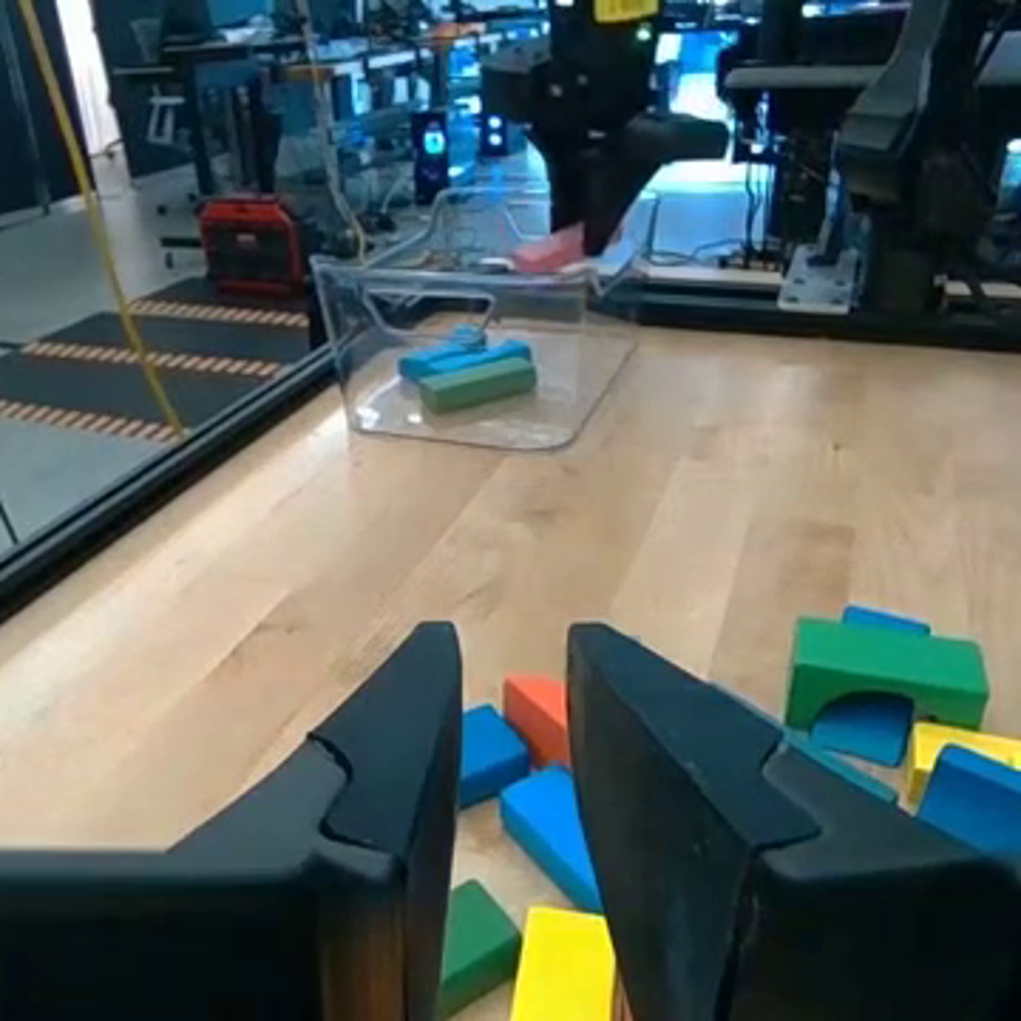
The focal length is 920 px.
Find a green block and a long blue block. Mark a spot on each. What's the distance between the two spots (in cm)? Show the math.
Green block: at (852, 662), depth ≈ 31.0 cm
Long blue block: at (492, 752), depth ≈ 30.5 cm
Offset across the image ≈ 12.6 cm
Depth offset = 31.0 - 30.5 = 0.5 cm
Distance = √(offset across the image² + depth offset²) = √(12.6² + 0.5²) = 12.6 cm
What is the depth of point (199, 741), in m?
0.34
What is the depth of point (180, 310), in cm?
368.8
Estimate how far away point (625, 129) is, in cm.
54.6
